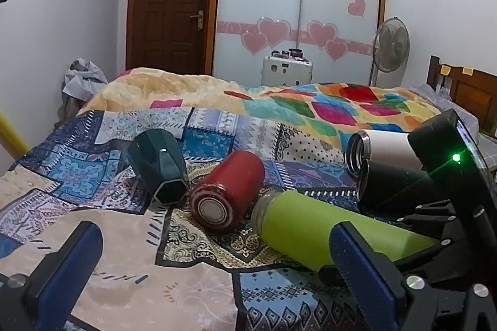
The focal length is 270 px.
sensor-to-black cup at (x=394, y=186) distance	30 centimeters
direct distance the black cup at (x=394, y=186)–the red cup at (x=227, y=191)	23 centimeters
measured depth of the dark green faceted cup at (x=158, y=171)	32 centimeters
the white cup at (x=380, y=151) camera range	38 centimeters
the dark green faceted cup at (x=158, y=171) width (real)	6 centimeters
